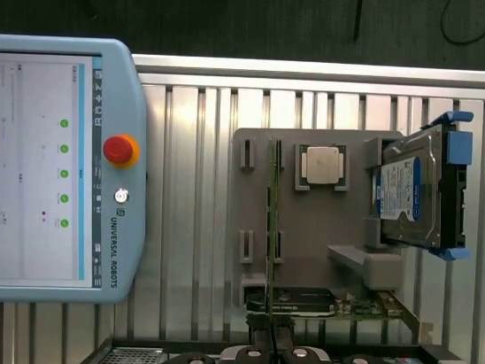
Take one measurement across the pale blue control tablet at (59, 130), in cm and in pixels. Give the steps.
Physical span ≈ 29.2 cm
Edges: (59, 37), (59, 301)
Span in the image = 301 − 37 = 264 px
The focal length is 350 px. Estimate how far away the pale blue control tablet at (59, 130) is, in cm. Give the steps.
Distance = focal length × physical span ÷ span in the image = 350 × 29.2 ÷ 264 = 38.7 cm
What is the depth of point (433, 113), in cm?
43.4
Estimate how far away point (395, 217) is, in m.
0.357
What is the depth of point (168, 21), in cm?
123.7
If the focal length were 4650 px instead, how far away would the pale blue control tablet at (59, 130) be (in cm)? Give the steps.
Distance = focal length × physical span ÷ span in the image = 4650 × 29.2 ÷ 264 = 514.3 cm
